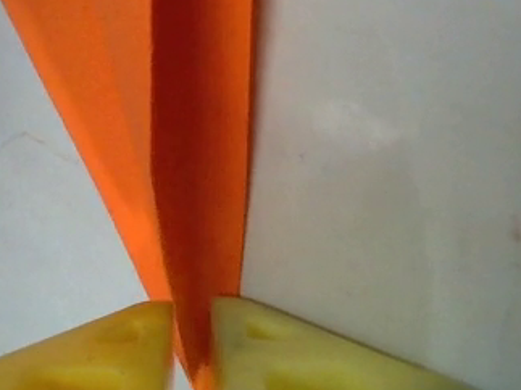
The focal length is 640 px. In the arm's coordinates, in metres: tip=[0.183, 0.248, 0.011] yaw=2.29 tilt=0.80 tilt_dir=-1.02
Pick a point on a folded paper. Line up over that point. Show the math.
Folded paper: at (200, 41)
Going straight down, the gripper lands at: (197, 331)
Gap right in the image ≈ 0.001 m
Gap up in the image ≈ 0.045 m
Image right, in the arm's axes = (cos(yaw), sin(yaw)) = (cos(2.29), sin(2.29)) = (-0.659, 0.752)
Image up, in the arm's axes = (-sin(yaw), cos(yaw)) = (-0.752, -0.659)
Move = gap right × image right + gap up × image up = 0.001 × (-0.659, 0.752) + 0.045 × (-0.752, -0.659) = (-0.034, -0.029) m
Goal = tip + move = (0.183, 0.248) + (-0.034, -0.029) = (0.149, 0.219) m
Distance to move = √((-0.034)² + (-0.029)²) = 0.045 m
Lined up before moving (within 0.02 m)? 0.045 ≥ 0.02, so no
